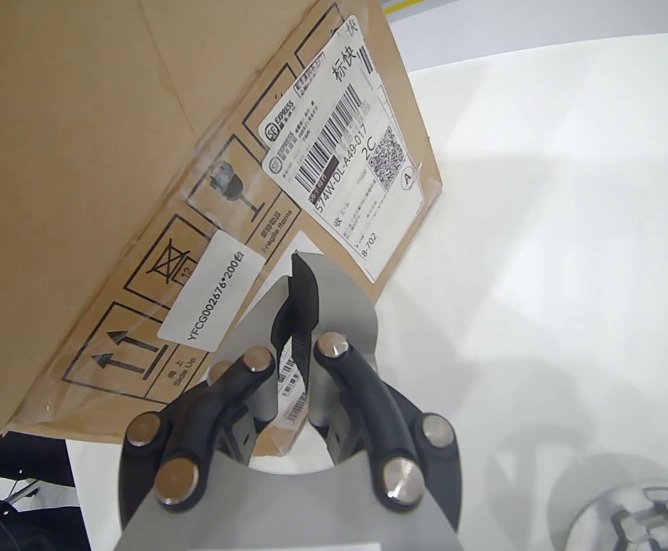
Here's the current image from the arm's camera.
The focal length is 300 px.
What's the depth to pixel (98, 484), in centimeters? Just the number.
28.4
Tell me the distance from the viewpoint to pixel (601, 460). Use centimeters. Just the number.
13.5
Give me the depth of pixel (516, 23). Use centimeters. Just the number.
121.9
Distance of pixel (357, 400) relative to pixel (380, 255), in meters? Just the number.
0.142
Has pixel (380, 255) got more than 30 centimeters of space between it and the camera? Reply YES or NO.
NO
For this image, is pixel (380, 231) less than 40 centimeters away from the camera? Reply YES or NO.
YES
